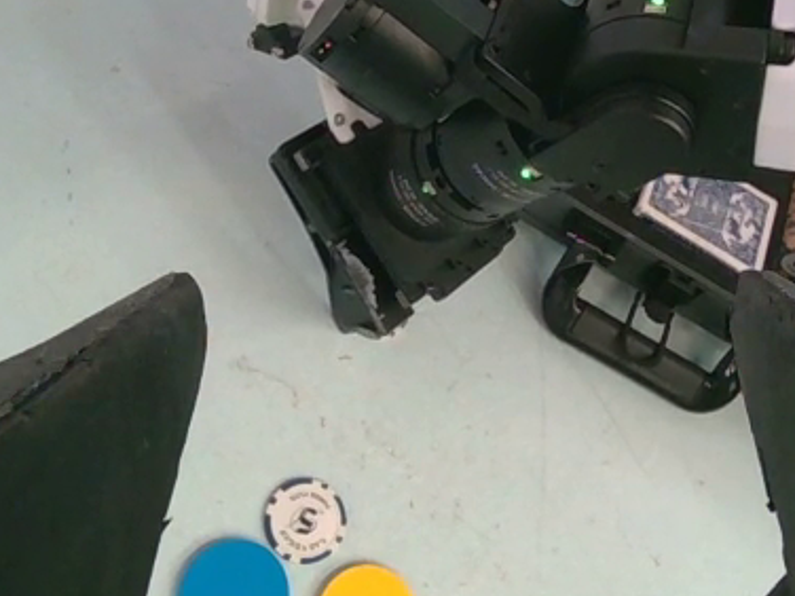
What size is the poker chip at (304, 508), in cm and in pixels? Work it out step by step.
Real span ~ 3.9 cm
Edges: (304, 478), (304, 563)
Apparent span = 563 - 478 = 85 px
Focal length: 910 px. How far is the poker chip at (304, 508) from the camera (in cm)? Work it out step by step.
Distance from the camera = focal length * real span / apparent span = 910 * 3.9 / 85 = 41.8 cm
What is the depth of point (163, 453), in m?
0.128
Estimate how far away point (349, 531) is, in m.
0.451
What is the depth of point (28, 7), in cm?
51.8
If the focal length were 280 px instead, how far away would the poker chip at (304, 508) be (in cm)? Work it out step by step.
Distance from the camera = focal length * real span / apparent span = 280 * 3.9 / 85 = 12.8 cm
